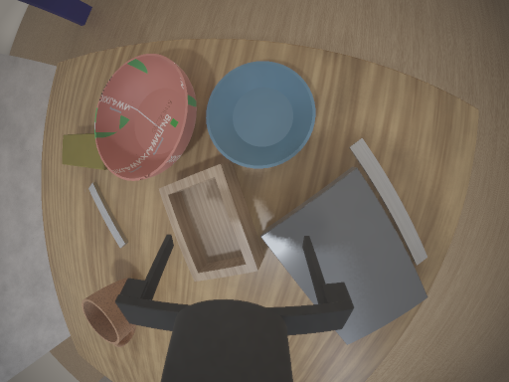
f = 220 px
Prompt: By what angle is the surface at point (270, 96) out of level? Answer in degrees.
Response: 0

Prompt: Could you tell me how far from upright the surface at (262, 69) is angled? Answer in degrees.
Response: 42

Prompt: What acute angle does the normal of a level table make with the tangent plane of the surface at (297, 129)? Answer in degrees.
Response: 43

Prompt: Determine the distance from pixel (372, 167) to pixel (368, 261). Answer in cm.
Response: 8.5

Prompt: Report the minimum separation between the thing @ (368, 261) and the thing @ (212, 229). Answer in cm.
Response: 0.9

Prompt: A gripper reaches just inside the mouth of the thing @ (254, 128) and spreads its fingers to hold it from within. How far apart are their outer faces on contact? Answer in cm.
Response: 9.1

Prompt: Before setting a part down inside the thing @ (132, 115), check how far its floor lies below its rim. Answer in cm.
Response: 4.3

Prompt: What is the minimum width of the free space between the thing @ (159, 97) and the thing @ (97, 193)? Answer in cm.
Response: 8.8

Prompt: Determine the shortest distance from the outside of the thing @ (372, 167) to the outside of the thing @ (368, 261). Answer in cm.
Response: 0.6

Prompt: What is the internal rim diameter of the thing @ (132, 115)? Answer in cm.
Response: 12.0

